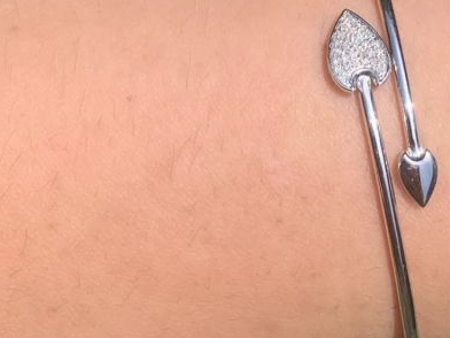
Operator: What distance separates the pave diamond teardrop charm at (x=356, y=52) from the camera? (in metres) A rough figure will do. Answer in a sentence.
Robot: The pave diamond teardrop charm at (x=356, y=52) sits 0.18 m from the camera.
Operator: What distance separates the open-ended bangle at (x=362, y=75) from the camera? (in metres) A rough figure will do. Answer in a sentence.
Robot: The open-ended bangle at (x=362, y=75) sits 0.18 m from the camera.
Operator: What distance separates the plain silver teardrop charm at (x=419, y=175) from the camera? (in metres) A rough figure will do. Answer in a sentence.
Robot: The plain silver teardrop charm at (x=419, y=175) sits 0.18 m from the camera.
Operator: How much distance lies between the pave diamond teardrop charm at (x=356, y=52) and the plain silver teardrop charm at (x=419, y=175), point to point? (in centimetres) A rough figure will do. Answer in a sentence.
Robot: The distance from the pave diamond teardrop charm at (x=356, y=52) to the plain silver teardrop charm at (x=419, y=175) is 2 cm.
